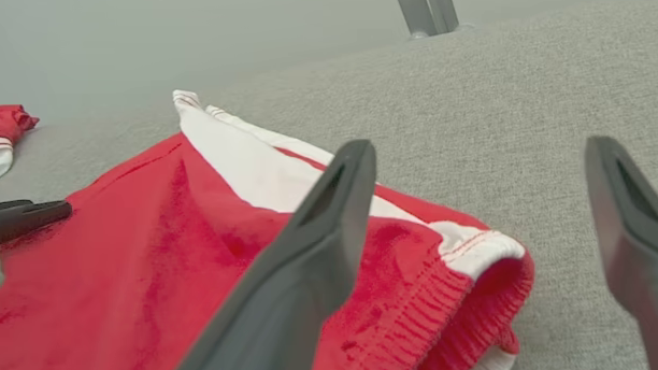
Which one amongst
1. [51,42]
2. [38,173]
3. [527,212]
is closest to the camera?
[527,212]

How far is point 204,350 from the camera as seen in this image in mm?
72

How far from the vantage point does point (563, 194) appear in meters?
0.228

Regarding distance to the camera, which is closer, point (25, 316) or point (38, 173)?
point (25, 316)

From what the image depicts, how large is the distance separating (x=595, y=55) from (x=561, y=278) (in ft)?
0.562

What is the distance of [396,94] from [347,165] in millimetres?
265

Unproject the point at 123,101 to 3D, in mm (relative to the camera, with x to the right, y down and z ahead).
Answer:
(-341, -146, 989)

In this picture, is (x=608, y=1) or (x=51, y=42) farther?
(x=51, y=42)

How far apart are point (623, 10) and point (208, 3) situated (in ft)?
2.058

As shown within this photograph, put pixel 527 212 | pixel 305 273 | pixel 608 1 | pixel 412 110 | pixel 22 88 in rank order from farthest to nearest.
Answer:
pixel 22 88
pixel 608 1
pixel 412 110
pixel 527 212
pixel 305 273

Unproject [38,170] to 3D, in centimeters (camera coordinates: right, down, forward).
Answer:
(-23.4, -1.5, 50.0)

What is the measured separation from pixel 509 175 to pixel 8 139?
503 millimetres

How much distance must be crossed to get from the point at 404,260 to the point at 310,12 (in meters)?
0.661

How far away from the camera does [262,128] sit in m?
0.390

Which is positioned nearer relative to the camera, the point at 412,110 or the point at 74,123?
the point at 412,110

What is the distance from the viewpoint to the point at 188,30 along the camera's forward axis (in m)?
0.854

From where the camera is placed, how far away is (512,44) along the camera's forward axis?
0.357 meters

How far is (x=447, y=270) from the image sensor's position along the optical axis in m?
0.160

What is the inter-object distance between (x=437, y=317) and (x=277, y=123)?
0.258 metres

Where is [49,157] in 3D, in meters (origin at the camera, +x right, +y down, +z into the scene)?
(-0.233, -0.027, 0.516)

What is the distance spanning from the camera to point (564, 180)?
0.233 m

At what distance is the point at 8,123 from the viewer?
0.603 meters

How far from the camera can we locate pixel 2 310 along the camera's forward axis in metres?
0.307
